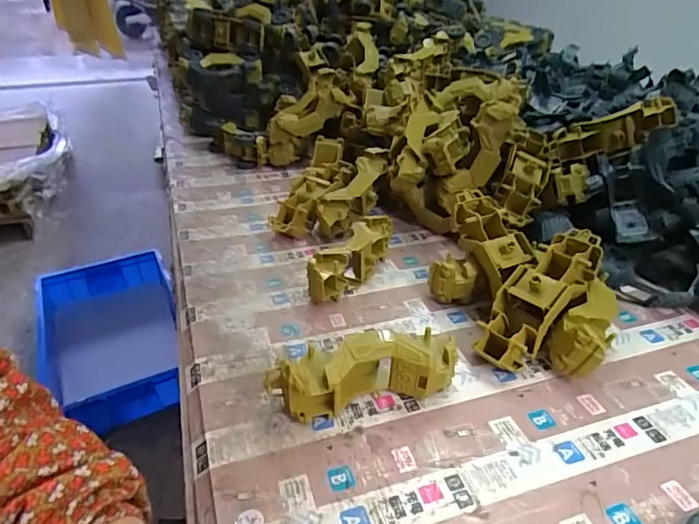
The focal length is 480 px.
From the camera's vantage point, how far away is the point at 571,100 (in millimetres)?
777

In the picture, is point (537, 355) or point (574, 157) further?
point (574, 157)

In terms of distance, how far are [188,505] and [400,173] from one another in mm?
481

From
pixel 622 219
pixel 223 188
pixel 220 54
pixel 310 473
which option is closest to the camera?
pixel 310 473

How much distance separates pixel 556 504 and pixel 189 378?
0.35 meters

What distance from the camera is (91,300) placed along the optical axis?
5.666ft

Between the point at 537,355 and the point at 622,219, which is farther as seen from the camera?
the point at 622,219

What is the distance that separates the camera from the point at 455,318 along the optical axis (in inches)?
22.20

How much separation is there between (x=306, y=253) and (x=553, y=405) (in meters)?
0.38

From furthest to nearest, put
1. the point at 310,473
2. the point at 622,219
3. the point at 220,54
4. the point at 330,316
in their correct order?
the point at 220,54 > the point at 622,219 > the point at 330,316 > the point at 310,473

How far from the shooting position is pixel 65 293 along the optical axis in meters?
1.71

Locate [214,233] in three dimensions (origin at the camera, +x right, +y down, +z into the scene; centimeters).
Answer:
(-20.9, -4.4, 73.7)

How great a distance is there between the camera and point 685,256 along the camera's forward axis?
1.975 feet

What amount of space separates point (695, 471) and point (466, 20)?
133.2 cm

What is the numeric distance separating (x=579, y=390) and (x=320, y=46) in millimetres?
986

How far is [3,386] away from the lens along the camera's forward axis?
0.31 meters

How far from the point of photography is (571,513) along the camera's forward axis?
14.17 inches

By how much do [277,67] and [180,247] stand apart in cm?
68.0

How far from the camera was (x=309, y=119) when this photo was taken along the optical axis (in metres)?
0.91

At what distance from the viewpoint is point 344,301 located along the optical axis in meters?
0.59

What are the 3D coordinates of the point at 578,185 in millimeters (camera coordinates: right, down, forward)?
(324, -109, 677)

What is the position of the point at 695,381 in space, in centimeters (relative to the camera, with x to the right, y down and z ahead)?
(34.5, 11.9, 47.7)

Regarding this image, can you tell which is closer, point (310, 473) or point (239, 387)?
point (310, 473)
